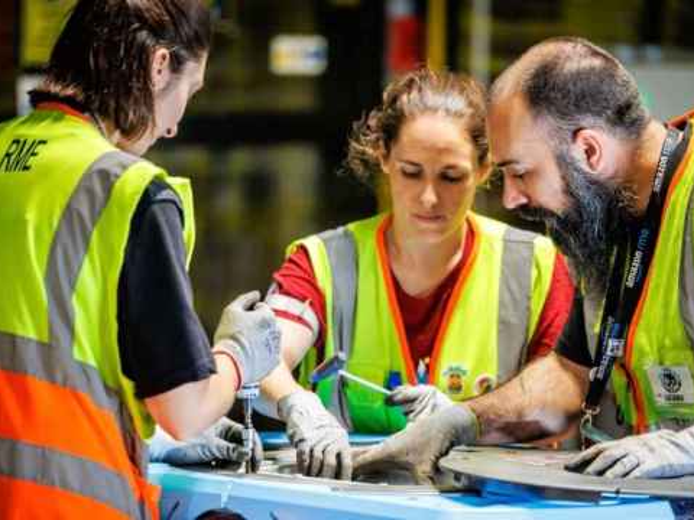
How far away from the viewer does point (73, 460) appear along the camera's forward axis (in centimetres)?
455

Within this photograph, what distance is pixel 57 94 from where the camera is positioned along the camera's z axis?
480 centimetres

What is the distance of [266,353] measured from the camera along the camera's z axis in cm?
506

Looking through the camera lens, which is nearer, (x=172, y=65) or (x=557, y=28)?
(x=172, y=65)

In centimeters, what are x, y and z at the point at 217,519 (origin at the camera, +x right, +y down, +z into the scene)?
(-20, 39, 506)

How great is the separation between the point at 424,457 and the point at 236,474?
17.9 inches

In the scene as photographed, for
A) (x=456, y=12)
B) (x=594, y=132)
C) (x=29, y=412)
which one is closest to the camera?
(x=29, y=412)

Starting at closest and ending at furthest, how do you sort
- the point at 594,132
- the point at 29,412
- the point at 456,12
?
the point at 29,412
the point at 594,132
the point at 456,12

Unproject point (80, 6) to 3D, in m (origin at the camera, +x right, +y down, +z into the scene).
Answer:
(-0.38, -0.36, 4.82)

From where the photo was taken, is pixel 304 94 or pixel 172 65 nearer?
pixel 172 65

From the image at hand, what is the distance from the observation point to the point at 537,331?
642 centimetres

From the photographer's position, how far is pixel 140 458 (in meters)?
4.77

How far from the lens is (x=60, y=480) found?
4.55m

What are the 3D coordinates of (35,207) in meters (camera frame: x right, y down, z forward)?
(-0.42, -0.07, 4.56)

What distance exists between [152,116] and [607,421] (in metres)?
1.31

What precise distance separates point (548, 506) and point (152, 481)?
748 millimetres

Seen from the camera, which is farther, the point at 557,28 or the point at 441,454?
the point at 557,28

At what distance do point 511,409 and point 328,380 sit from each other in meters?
0.55

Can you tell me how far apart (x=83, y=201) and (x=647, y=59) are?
664 cm

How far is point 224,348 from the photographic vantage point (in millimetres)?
4965

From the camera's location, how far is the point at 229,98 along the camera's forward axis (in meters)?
11.3

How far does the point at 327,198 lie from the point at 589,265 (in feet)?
20.3

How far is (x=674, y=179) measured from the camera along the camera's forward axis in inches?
209
